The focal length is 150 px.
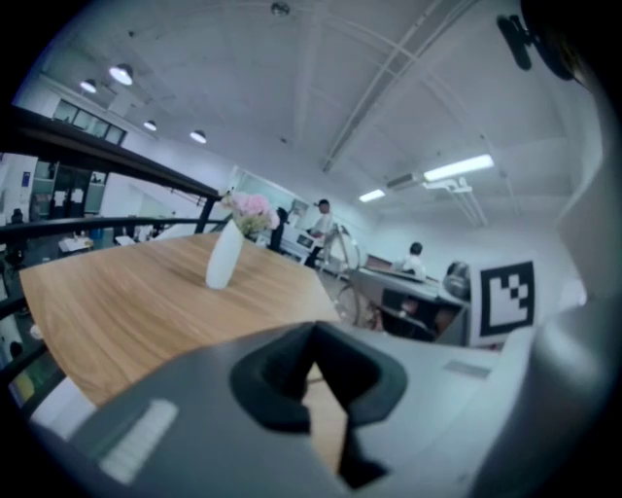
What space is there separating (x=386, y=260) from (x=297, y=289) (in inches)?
176.82

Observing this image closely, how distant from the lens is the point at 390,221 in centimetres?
507.2

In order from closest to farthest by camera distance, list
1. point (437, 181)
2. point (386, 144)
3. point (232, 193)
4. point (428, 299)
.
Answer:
point (428, 299), point (232, 193), point (437, 181), point (386, 144)

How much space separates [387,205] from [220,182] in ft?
19.535

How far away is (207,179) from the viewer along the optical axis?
4.169 metres

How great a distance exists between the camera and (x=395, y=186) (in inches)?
108.30

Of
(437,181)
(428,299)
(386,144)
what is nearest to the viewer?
(428,299)

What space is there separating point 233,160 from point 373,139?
4325mm

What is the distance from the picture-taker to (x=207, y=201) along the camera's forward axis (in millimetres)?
809

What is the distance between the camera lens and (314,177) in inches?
193.60

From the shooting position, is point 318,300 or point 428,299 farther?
point 318,300

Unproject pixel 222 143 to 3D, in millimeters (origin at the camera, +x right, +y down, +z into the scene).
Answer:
(-3019, -3595, 3864)

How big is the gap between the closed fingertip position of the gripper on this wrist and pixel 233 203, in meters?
0.356

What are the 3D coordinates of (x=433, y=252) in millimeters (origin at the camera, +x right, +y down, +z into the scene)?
(2930, 75, 2892)

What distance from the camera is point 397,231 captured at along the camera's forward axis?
4459 millimetres

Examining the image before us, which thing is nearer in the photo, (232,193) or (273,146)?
(232,193)

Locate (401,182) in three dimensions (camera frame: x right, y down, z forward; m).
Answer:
(1.794, -1.326, 2.477)

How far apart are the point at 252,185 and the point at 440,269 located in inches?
239.33

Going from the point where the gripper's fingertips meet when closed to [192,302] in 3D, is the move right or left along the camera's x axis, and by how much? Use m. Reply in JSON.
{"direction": "left", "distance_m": 0.283}

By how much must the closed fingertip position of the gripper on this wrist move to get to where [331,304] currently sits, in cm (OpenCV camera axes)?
(9.2, 21.5, 56.4)

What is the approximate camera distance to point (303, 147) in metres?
4.007

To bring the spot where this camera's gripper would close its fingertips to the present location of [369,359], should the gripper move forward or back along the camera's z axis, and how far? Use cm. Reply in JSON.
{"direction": "back", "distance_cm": 5.3}

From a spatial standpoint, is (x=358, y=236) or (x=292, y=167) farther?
(x=358, y=236)

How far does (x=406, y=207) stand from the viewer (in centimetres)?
414.7

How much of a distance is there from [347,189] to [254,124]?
385.5cm

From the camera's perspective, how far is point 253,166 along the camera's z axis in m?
4.401

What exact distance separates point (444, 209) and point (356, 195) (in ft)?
10.319
